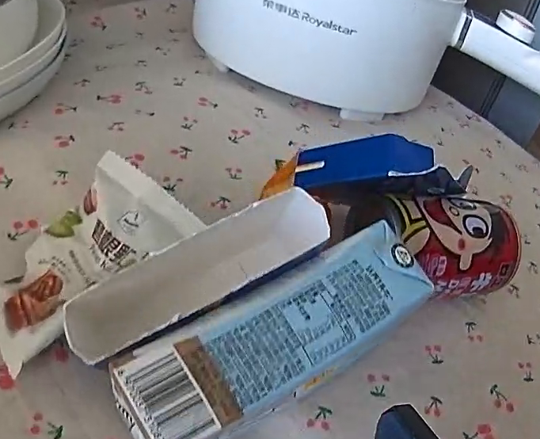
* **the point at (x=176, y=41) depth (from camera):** 40.5 centimeters.
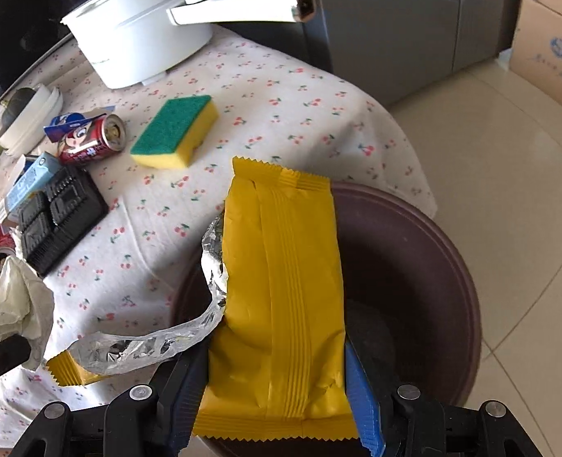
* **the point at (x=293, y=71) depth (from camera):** 31.4 centimeters.
